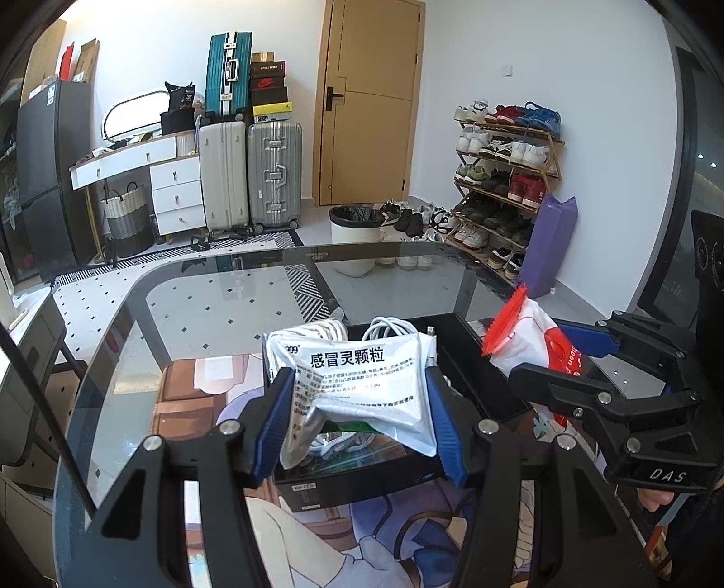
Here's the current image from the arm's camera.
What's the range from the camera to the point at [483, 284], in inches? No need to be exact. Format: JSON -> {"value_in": 19}
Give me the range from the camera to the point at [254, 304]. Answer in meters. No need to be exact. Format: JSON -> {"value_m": 0.36}
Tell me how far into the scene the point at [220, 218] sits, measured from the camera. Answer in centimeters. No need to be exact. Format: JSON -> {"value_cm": 159}
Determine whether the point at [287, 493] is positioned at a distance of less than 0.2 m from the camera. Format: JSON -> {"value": true}
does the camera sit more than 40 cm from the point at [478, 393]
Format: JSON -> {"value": false}
